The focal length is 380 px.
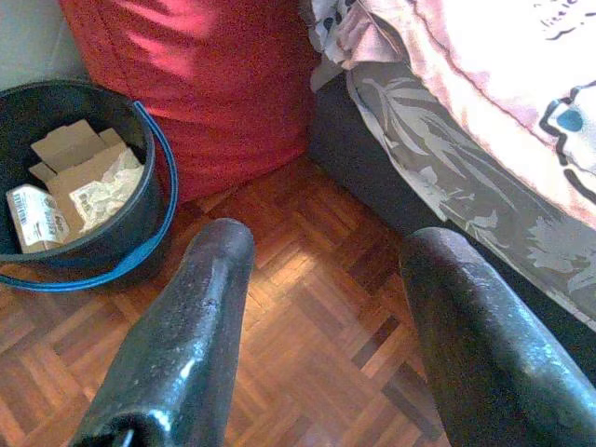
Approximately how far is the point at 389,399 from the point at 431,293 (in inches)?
27.65

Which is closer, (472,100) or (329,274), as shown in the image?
(472,100)

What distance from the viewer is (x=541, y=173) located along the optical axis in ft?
1.430

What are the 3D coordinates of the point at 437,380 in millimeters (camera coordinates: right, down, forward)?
(29, 34, 80)

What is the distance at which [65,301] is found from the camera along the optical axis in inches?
28.37

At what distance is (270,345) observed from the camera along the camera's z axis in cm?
72.3

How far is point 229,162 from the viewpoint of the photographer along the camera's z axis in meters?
0.775

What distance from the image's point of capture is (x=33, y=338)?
2.263 ft

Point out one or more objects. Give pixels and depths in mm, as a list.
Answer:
- small printed packet (33, 217): 627 mm

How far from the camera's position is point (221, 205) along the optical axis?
0.840m

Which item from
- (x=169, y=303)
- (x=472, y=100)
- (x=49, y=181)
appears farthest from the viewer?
(x=49, y=181)

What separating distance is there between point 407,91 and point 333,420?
22.43 inches

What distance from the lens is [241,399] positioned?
0.680 meters

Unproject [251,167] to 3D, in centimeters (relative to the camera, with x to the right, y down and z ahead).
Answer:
(-10.8, -12.2, 82.6)

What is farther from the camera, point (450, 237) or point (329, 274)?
point (329, 274)

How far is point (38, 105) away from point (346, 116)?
1.671 feet

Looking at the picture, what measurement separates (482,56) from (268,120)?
1.412 feet

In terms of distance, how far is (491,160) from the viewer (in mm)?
531
